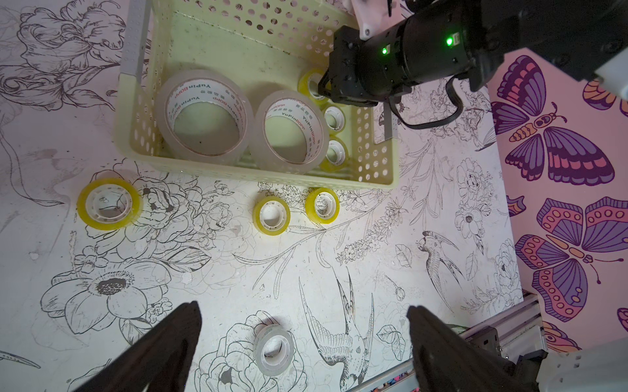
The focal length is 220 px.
**lateral offset of the large tape roll @ [195, 86] from the gripper fingers?**
Seen from the wrist camera, the large tape roll @ [195, 86] is offset from the fingertips by 119 mm to the left.

**What lateral and vertical jog brings the TCP onto the line toward the pale yellow-green storage box @ [260, 41]?**
In the plane perpendicular to the gripper's axis, the tool must move to align with the pale yellow-green storage box @ [260, 41] by 62 mm to the left and 126 mm up.

**Do you know how far the fingertips are from the small yellow roll @ [321, 202]?**
The small yellow roll @ [321, 202] lies roughly 239 mm from the fingertips.

**Find the distance between the large tape roll @ [195, 86] and the camera.**
Looking through the camera, the large tape roll @ [195, 86] is about 242 mm away.

**depth from camera for the pale yellow-green storage box @ [260, 41]**
The distance from the camera to the pale yellow-green storage box @ [260, 41] comes out to 314 mm.

